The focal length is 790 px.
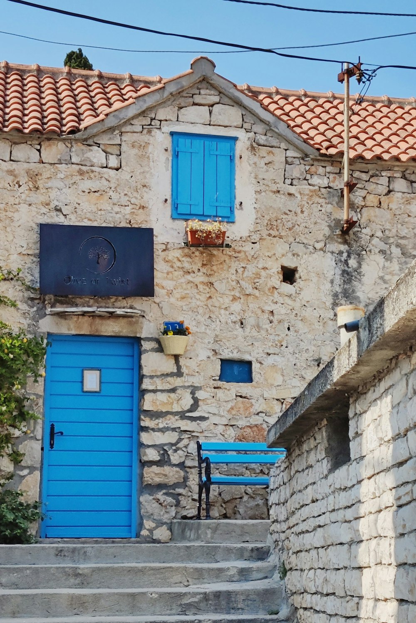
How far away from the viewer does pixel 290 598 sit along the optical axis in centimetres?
534

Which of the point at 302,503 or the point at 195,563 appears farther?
the point at 195,563

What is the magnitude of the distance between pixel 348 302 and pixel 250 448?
6.78ft

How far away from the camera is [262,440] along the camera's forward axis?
8266 mm

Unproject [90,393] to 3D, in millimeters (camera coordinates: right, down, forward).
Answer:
(-1215, 847, 8164)

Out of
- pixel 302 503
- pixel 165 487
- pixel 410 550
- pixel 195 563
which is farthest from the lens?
pixel 165 487

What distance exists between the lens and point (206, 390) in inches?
324

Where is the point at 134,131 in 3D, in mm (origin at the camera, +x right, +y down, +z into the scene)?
(-800, -1959, 8609)

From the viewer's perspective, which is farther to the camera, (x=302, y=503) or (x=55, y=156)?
(x=55, y=156)

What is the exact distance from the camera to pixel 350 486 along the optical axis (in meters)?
4.15

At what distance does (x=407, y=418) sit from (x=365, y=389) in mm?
647

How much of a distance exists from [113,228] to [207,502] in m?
2.99

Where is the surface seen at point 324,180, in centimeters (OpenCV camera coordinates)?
(133, -149, 897)

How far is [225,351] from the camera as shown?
838 centimetres

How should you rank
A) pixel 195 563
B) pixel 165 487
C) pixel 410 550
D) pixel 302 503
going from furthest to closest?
pixel 165 487 → pixel 195 563 → pixel 302 503 → pixel 410 550

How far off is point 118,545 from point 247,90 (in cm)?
612

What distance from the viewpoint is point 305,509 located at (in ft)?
16.8

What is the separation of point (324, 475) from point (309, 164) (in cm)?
506

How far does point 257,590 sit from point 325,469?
1.34m

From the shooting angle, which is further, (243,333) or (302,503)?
(243,333)

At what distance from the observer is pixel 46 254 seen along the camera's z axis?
807 centimetres

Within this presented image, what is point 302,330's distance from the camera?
8.60 metres

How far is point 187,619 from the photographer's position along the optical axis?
5.16m
